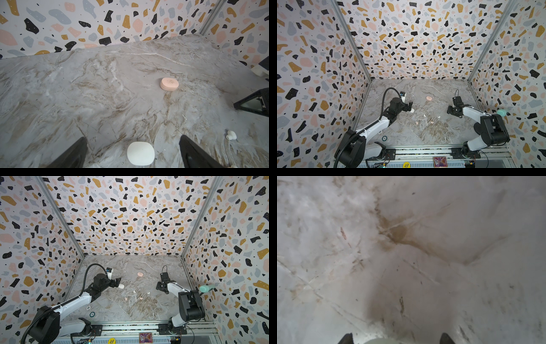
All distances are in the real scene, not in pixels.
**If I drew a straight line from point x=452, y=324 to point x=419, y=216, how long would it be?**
Just about 0.08 m.

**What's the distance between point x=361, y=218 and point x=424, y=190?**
Looks like 0.05 m.

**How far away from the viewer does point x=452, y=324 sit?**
That's 0.11 m.

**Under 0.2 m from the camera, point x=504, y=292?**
Yes.

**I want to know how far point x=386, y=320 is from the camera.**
About 0.11 m.

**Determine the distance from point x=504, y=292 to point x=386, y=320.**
Best guess: 0.09 m.

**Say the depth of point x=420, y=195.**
0.10 m or so.

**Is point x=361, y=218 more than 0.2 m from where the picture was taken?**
No.

